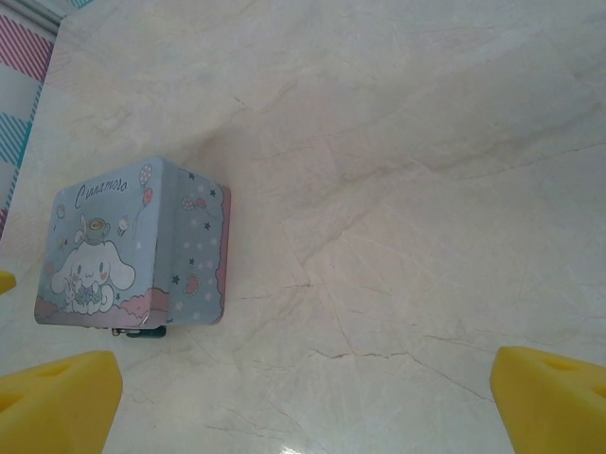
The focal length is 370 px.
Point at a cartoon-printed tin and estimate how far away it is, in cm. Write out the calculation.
Location: (135, 255)
Edges: (125, 332), (150, 158)
Span in pixels = √((150 − 125)² + (332 − 158)²) = 176 px
Real span ≈ 13.2 cm
Depth = focal length × real span / span in pixels = 370 × 13.2 / 176 = 27.8 cm
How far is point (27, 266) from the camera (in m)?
0.547
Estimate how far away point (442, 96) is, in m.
0.247
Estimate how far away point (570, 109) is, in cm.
20.4
